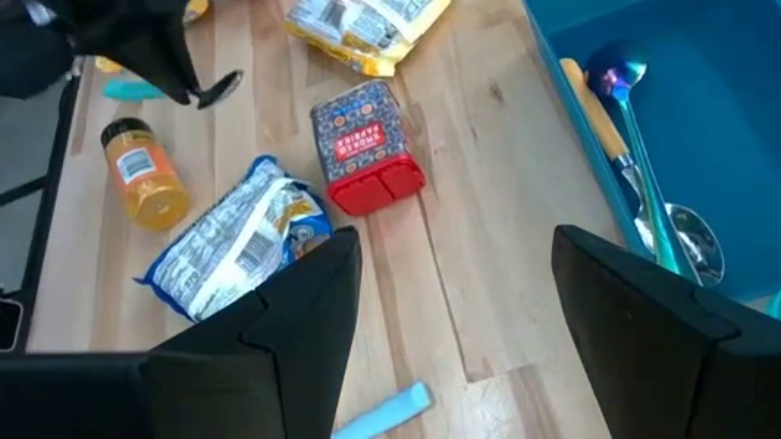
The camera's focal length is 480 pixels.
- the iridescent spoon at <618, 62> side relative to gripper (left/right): Right
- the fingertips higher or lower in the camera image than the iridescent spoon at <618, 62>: Lower
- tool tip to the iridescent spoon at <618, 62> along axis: 26 centimetres
